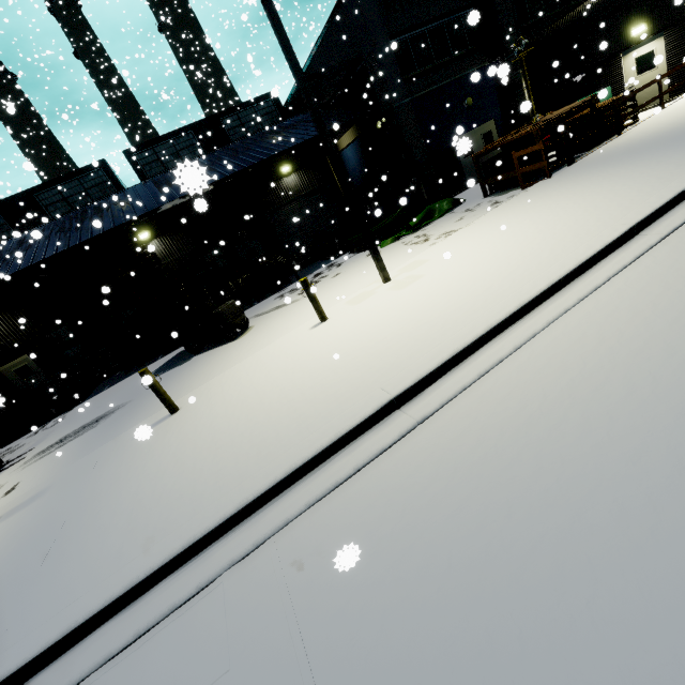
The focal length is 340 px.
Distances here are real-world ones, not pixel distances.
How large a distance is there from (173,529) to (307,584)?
1.99 meters

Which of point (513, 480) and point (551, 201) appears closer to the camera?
point (513, 480)

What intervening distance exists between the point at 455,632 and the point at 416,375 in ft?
8.86

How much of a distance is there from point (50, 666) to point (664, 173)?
39.3 feet

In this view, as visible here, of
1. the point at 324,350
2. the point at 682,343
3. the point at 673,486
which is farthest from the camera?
the point at 324,350

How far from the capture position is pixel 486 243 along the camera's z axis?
820cm

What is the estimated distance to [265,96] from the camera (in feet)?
77.3

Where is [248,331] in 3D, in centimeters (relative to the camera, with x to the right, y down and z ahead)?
(-338, -41, 1235)

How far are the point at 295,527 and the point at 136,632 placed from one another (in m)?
1.71

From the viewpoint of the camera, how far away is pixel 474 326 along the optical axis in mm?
4879

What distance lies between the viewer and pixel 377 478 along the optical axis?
3652 mm

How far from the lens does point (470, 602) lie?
231 cm

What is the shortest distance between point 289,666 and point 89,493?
209 inches

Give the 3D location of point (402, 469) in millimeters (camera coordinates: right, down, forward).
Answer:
(637, 1337, 3609)

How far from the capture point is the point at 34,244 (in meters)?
15.5

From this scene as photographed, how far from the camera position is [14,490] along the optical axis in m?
8.51

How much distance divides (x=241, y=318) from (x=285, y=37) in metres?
7.80

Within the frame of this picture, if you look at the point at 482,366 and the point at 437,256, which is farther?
the point at 437,256

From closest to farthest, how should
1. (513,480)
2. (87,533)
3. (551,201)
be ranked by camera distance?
1. (513,480)
2. (87,533)
3. (551,201)

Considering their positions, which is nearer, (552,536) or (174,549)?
(552,536)

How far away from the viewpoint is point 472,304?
5.64m

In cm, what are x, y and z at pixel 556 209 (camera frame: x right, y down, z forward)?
(504, -315, 809)

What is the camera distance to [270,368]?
7371 millimetres
